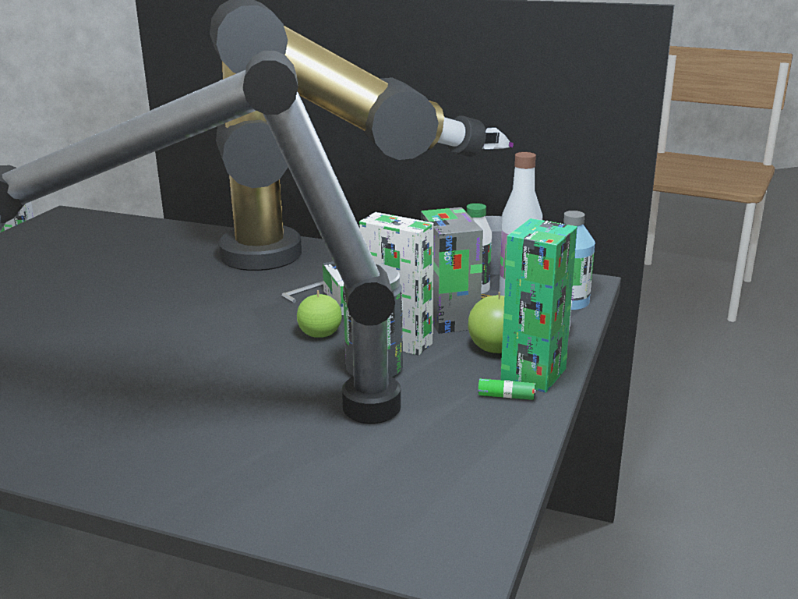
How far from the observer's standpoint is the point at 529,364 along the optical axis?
3.652ft

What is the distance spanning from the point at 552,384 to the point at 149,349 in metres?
0.564

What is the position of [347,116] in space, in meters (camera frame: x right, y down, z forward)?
(-0.083, -0.294, 1.406)

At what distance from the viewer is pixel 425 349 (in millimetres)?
1224

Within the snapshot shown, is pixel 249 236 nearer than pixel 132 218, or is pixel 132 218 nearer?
pixel 249 236

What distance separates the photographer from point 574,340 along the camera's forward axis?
1246mm

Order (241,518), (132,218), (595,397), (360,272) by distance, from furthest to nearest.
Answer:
(595,397) > (132,218) > (360,272) > (241,518)

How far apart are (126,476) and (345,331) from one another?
327 millimetres

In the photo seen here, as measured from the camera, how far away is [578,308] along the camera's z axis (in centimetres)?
133.9

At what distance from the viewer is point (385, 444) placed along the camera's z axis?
40.06 inches

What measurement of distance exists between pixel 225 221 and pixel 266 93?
127.8cm

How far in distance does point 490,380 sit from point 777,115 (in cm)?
243.2

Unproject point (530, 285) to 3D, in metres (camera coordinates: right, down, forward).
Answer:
(0.161, -0.018, 1.069)

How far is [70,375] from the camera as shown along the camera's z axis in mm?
1170

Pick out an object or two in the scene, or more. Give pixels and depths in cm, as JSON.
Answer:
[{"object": "box", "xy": [538, 302], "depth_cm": 107.2}]

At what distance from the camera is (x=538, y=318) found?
108.1 centimetres

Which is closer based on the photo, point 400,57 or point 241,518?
point 241,518

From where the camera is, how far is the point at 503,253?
1333 mm
